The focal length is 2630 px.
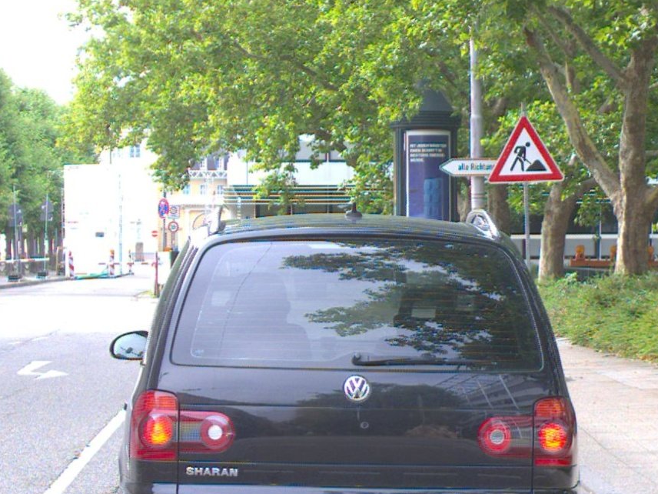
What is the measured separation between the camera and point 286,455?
9085mm

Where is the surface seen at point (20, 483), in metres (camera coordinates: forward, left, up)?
(17.41, 2.05, -1.56)

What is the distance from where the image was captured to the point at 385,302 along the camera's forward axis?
9.13 m

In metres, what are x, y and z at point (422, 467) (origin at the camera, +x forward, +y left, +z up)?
(9.08, -0.32, -0.76)

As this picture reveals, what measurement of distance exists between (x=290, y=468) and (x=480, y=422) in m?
0.68

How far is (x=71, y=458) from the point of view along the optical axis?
766 inches

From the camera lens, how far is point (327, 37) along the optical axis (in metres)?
61.1

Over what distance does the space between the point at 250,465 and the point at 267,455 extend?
7 cm

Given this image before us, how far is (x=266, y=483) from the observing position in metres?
9.10

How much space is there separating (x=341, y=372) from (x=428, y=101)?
44.5 metres

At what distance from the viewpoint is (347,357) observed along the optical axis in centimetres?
919

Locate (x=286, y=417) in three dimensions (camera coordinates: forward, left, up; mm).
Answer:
(9071, 146, -584)

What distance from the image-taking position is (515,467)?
9.14 metres

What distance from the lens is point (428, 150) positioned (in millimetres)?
60375

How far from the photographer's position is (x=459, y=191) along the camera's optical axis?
60.3 metres
